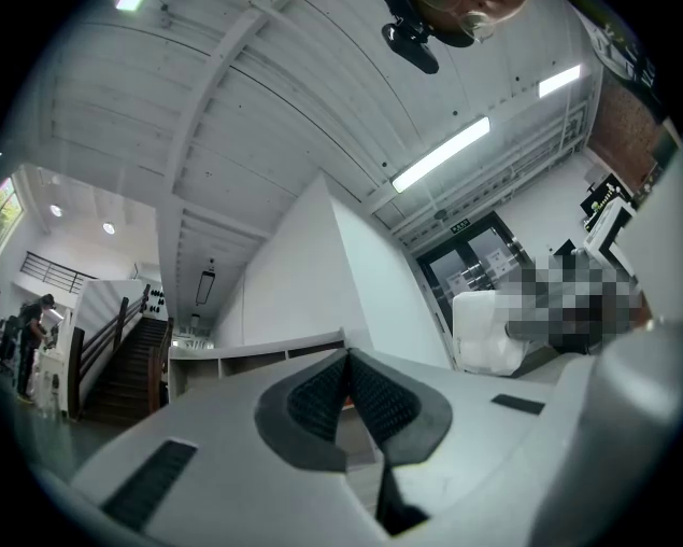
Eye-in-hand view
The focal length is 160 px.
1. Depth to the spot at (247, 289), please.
The spot at (247, 289) sits about 216.8 centimeters away.
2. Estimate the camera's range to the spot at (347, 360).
It's roughly 10.1 centimeters from the lens.
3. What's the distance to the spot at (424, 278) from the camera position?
Roughly 291.4 centimeters from the viewpoint.
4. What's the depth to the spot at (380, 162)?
Approximately 152.6 centimeters.
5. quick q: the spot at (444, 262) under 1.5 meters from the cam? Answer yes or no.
no
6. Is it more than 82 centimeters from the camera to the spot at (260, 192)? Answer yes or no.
yes
